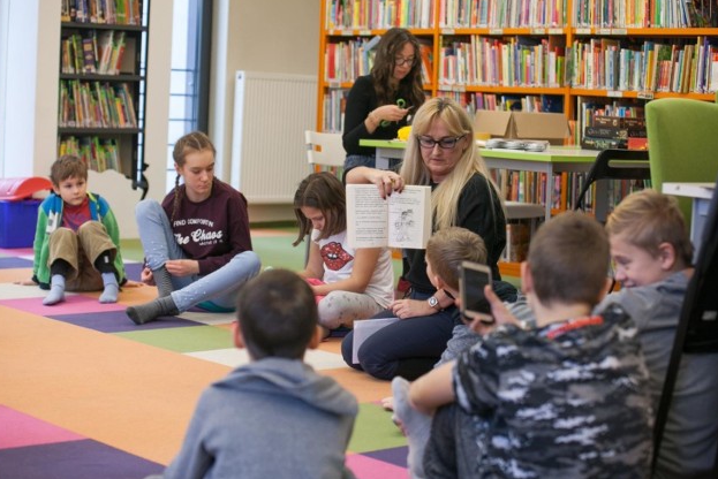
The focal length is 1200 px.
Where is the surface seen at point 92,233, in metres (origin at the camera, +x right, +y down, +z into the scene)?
(-1.18, -0.03, 5.32)

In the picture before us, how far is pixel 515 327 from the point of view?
186 centimetres

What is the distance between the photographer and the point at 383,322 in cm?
379

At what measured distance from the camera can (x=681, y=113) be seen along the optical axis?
318 centimetres

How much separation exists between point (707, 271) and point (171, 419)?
5.42 feet

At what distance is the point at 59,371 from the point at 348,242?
1003 mm

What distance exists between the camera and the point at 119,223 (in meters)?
7.38

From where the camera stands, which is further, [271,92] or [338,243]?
[271,92]

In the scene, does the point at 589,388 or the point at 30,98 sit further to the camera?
the point at 30,98

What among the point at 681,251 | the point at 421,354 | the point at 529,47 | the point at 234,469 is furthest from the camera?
the point at 529,47

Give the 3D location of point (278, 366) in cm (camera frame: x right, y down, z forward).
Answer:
(-12, 19, 180)

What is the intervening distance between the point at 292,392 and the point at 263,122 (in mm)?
6691

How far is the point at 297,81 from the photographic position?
28.0 ft

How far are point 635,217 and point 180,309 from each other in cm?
290

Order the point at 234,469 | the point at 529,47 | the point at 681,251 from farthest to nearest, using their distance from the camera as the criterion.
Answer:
the point at 529,47, the point at 681,251, the point at 234,469

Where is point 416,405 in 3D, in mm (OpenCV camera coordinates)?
(100, 289, 2072)

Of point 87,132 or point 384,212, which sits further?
point 87,132

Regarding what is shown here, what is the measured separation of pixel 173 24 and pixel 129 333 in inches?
159

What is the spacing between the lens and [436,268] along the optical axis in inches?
122

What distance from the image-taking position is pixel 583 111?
6559 mm

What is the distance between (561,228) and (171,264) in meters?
3.12

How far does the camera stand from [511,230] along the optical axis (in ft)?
22.0

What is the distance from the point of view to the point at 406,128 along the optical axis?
218 inches
